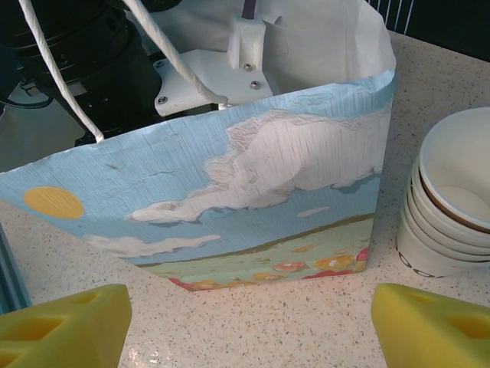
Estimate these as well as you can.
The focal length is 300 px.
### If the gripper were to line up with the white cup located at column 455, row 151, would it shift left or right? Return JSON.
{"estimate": "right"}

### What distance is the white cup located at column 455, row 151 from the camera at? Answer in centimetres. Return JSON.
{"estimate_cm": 22.5}

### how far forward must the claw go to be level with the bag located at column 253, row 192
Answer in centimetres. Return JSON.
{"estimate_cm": 7.5}

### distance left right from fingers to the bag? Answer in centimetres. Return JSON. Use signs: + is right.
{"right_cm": 0.2}

